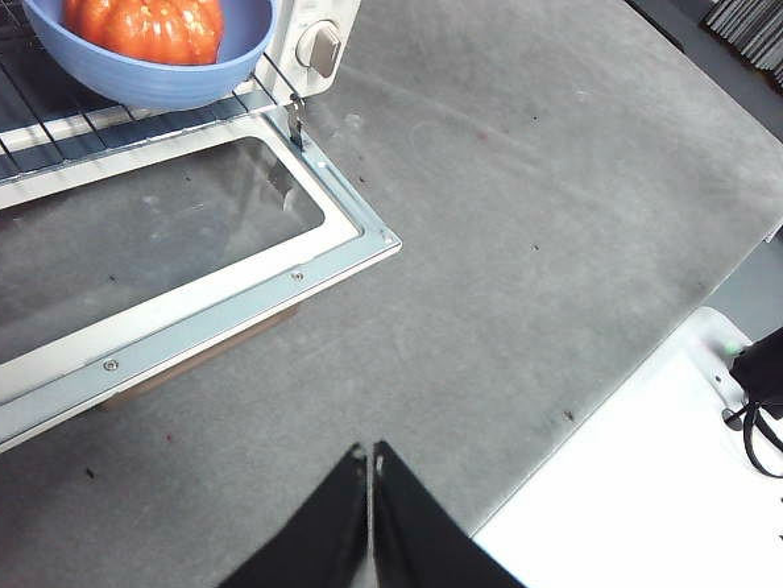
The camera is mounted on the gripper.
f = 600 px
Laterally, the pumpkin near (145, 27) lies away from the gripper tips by 12.8 cm left.
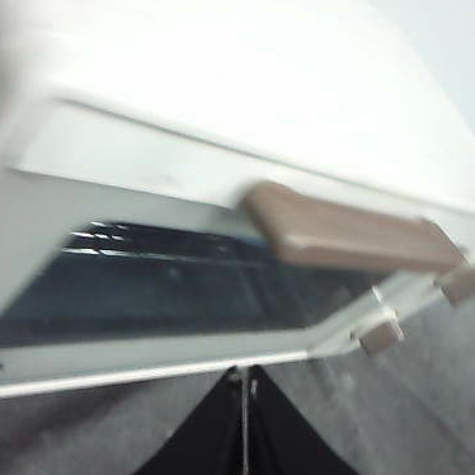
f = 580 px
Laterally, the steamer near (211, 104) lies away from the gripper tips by 1.0 cm left.
